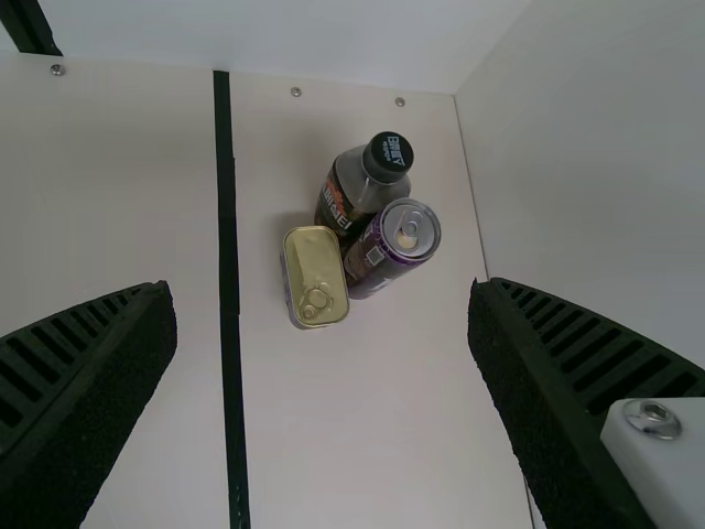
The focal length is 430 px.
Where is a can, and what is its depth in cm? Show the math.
Position in the image: (400, 239)
Opposite edges: (371, 221), (403, 274)
Apparent size = sqrt((403 - 371)^2 + (274 - 221)^2) = 62 px
Real size: about 5.2 cm
Depth = focal length * real size / apparent size = 430 * 5.2 / 62 = 36.1 cm
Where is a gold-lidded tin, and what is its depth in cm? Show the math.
Position in the image: (312, 265)
Opposite edges: (305, 227), (321, 325)
Apparent size = sqrt((321 - 305)^2 + (325 - 227)^2) = 99 px
Real size: about 9.9 cm
Depth = focal length * real size / apparent size = 430 * 9.9 / 99 = 43.0 cm
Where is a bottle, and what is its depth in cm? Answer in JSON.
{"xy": [368, 179], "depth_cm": 36.9}
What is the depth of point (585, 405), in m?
0.070
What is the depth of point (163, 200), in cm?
45.2
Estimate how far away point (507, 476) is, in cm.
47.6
